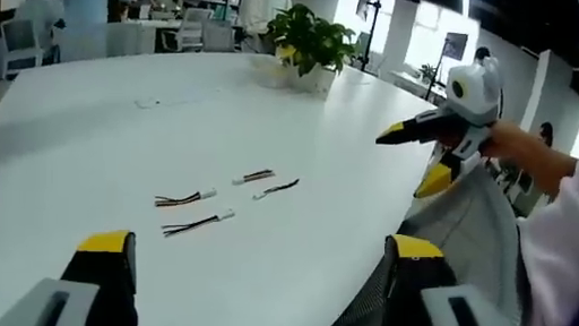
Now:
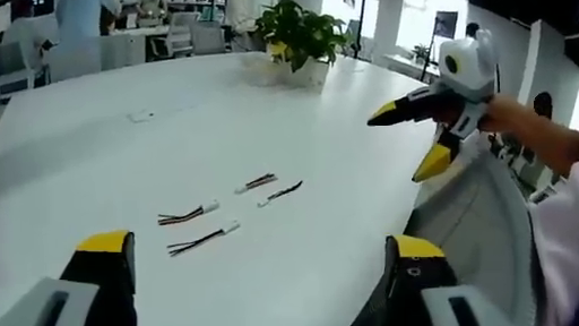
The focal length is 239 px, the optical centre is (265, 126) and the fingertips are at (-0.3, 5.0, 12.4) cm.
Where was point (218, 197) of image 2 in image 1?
[216, 185]
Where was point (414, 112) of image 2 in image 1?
[420, 134]
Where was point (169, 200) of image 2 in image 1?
[167, 184]
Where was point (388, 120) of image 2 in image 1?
[395, 139]
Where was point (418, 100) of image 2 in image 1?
[425, 122]
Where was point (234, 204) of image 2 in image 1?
[231, 193]
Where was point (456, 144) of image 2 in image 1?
[457, 165]
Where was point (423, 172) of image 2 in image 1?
[424, 189]
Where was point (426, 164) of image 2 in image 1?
[428, 182]
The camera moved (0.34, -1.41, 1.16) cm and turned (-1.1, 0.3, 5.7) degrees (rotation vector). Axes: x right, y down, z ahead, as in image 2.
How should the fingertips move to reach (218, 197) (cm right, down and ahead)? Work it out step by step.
Same point in image 1: (216, 185)
Lens distortion: small
Corrected for the turn = (216, 185) rotated by (1.1, -0.3, -5.7) degrees = (221, 185)
Shift in y = 185 - 197 = -12 px
Pixels from centre = 185 - 126 = 59 px
Depth = (focal length * move down - pixels from centre * move ahead) / shift = (239 * (-1.41) - 59 * 1.16) / (-12) = (-336.99 - 68.44) / (-12) = -405.43 / (-12) = 33.8 cm
Right of the camera ≈ -7.0 cm
Down from the camera ≈ 10.5 cm
From the fingertips = (right, down, depth) - fingertips = (-7.0, 10.5, 33.8) - (-0.3, 5.0, 12.4) = (-6.7, 5.5, 21.4) cm
Between the fingers? no
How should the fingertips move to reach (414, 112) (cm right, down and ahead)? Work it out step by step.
Same point in image 1: (420, 134)
Lens distortion: too large to triangulate
Depth ≈ 26.0 cm
Right of the camera ≈ 18.9 cm
Down from the camera ≈ -1.8 cm
From the fingertips = (right, down, depth) - fingertips = (18.9, -1.8, 26.0) - (-0.3, 5.0, 12.4) = (19.2, -6.8, 13.6) cm
Between the fingers? no
